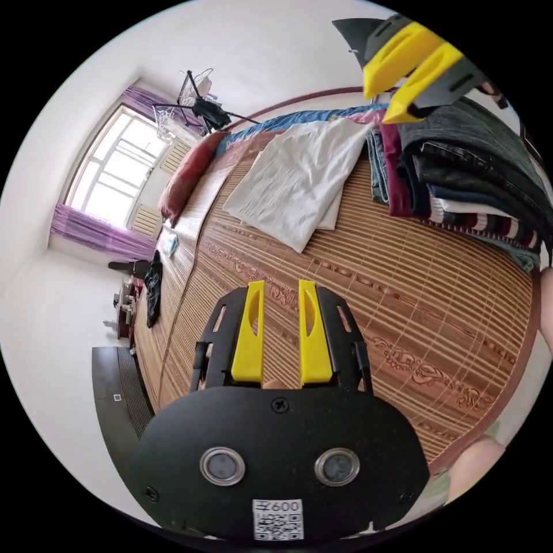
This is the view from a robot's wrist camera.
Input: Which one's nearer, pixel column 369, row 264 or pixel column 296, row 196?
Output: Pixel column 369, row 264
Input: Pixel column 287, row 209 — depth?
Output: 44.9 centimeters
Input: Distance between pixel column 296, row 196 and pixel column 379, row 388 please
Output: 53.3 centimeters
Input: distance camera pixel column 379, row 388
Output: 25.8 centimeters
